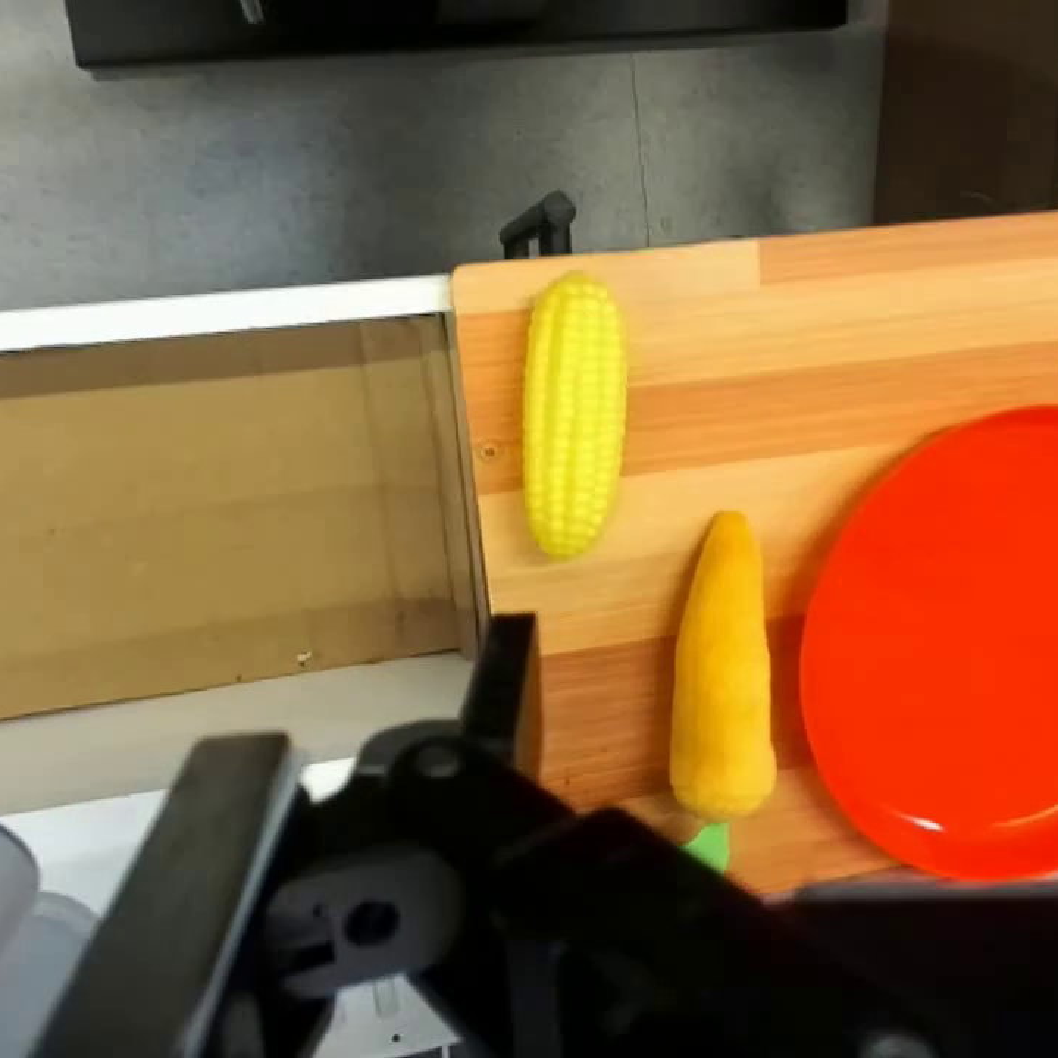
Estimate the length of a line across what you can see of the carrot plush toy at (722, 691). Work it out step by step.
True size ≈ 3.3 cm
Opposite edges: (675, 691), (770, 691)
Apparent size = 770 - 675 = 95 px
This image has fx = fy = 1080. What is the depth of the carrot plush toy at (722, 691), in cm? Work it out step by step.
Depth = focal length × true size / apparent size = 1080 × 3.3 / 95 = 37.5 cm
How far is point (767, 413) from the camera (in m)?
0.380
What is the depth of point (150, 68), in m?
0.887
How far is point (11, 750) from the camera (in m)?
0.412
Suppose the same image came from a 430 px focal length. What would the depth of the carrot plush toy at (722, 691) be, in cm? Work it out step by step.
Depth = focal length × true size / apparent size = 430 × 3.3 / 95 = 14.9 cm
